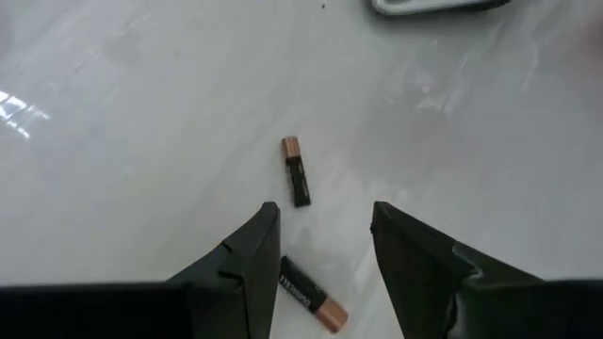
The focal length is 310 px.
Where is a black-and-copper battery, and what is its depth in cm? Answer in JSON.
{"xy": [292, 153], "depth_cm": 19.2}
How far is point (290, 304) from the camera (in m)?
0.17
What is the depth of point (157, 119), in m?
0.19
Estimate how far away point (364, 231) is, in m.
0.19
